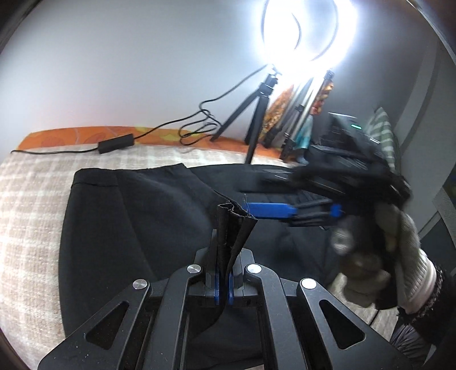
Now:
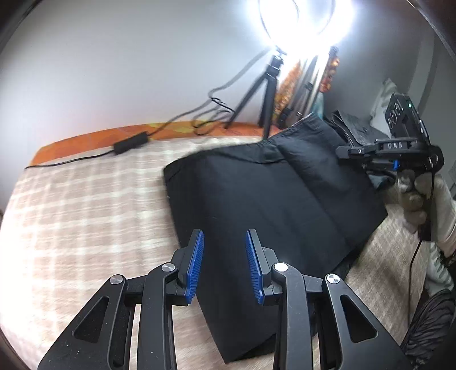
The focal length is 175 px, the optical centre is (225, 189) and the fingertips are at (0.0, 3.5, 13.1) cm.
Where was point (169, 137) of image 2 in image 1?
[154, 143]
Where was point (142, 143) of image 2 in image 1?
[127, 145]
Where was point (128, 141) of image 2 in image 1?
[113, 141]
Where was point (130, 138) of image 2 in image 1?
[116, 139]
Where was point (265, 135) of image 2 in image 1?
[250, 153]
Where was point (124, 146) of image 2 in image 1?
[109, 146]
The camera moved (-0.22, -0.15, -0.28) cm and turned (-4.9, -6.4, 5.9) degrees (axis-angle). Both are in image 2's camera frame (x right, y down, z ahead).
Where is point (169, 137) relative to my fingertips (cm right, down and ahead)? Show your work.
Match in image 1: (154, 143)
Lens distortion: small
With the camera's turn undone = (154, 143) rotated by (4.9, 6.4, -5.9) degrees = (169, 135)
Parallax in y = 135 - 137 = -2 px, too small to triangulate
Depth ~ 30.5 cm
Right of the camera ~ -10.5 cm
Down from the camera ~ -9.7 cm
From the fingertips = (right, down, depth) - fingertips = (-10.5, -9.7, 30.5) - (0.0, 3.5, 13.1) = (-10.5, -13.2, 17.4) cm
Between the fingers? no
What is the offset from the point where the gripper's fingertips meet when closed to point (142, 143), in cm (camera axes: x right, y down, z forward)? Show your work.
Match in image 1: (127, 145)
Lens distortion: too large to triangulate
Depth ~ 27.1 cm
Right of the camera ~ -14.4 cm
Down from the camera ~ -8.0 cm
From the fingertips = (right, down, depth) - fingertips = (-14.4, -8.0, 27.1) - (0.0, 3.5, 13.1) = (-14.4, -11.5, 14.0) cm
Between the fingers? no
